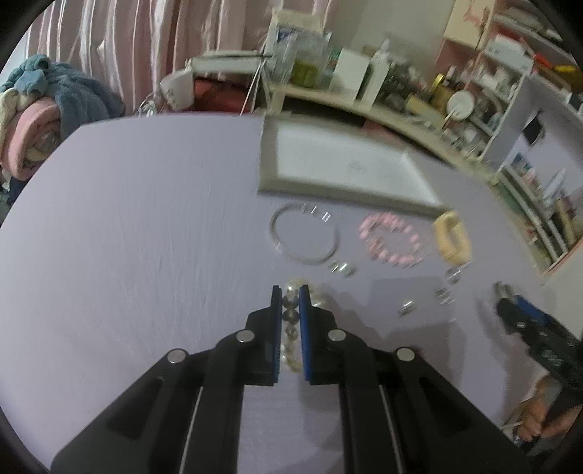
Prompt: distance from camera to the surface at <121, 329>? I need it in mm.
Response: approximately 129mm

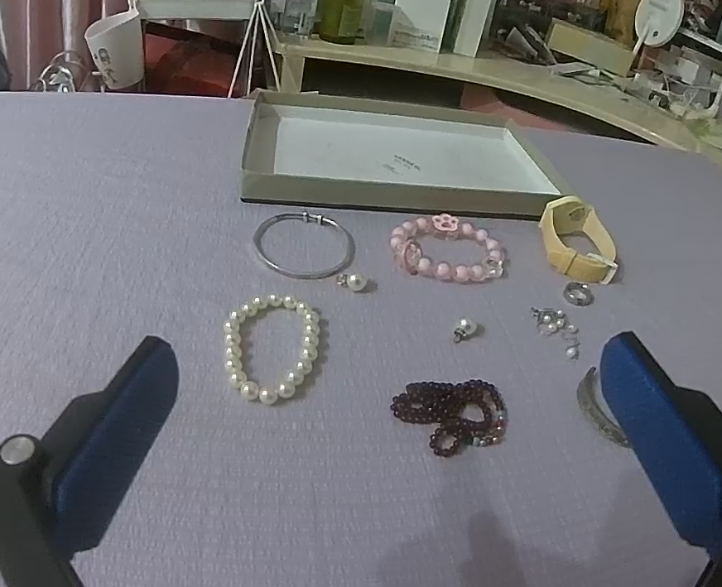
Prompt: distance from camera to the surface at <512, 21>? I need it in mm.
Response: approximately 1050mm

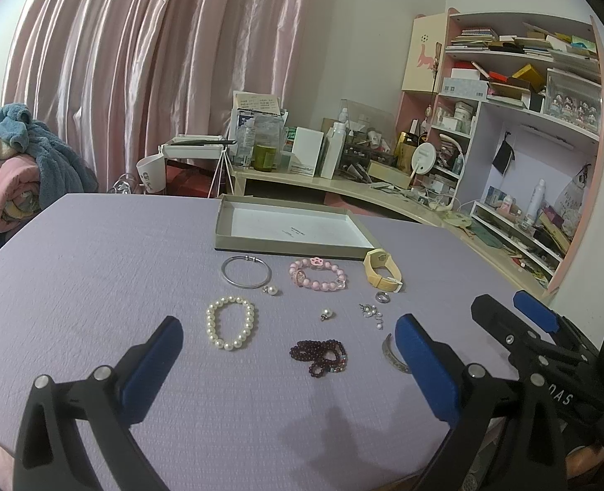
Prompt: distance from camera to the surface at <199, 56>? I need it in mm.
Response: approximately 814mm

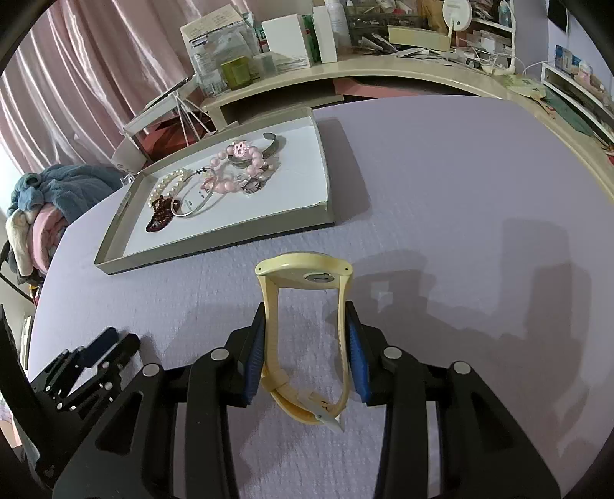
Prompt: distance from camera to the surface at <494, 286>? I need it in mm.
Response: approximately 127mm

